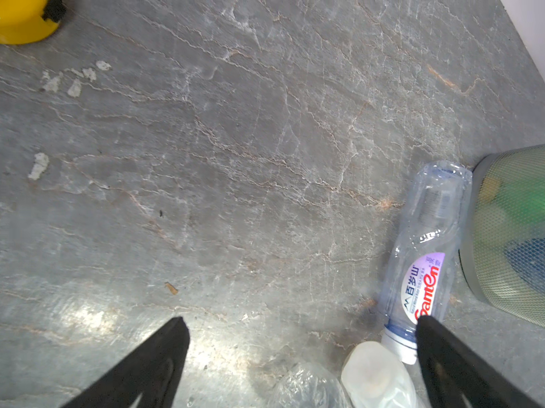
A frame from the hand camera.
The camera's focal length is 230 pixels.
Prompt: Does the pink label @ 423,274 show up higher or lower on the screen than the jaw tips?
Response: In the image, the pink label @ 423,274 appears higher than the jaw tips.

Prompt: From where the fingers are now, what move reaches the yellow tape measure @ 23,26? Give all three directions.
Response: Seen from the gripper's frame, the fingertips reach the yellow tape measure @ 23,26 by moving 141 mm left, 110 mm up and 86 mm forward.

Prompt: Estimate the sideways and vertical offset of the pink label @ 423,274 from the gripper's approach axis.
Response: The sideways and vertical offset from the gripper's axis to the pink label @ 423,274 is 115 mm right and 59 mm down.

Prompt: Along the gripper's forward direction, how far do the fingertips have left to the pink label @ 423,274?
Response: The pink label @ 423,274 lies ahead of the gripper tips, along the gripper axis, by 93 mm.

